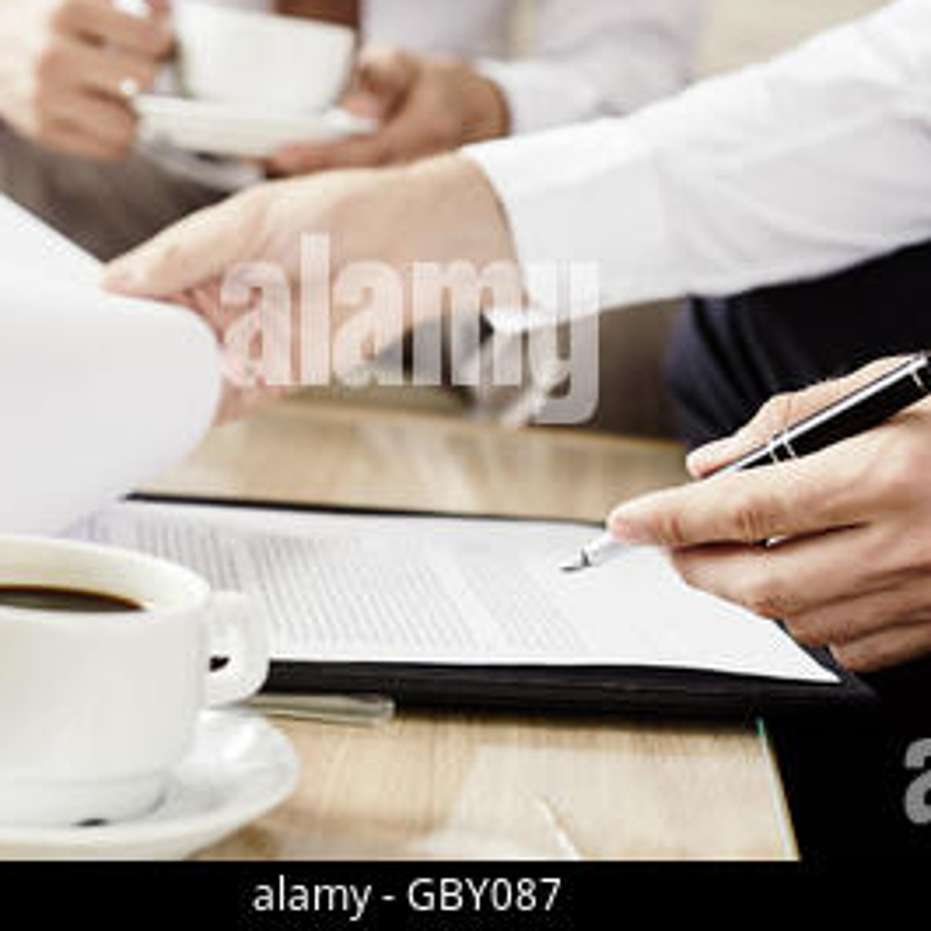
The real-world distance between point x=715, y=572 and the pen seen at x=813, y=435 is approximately 0.053 m.
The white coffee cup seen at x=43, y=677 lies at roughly 0.795 m from the camera.
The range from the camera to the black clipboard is 0.946 m.
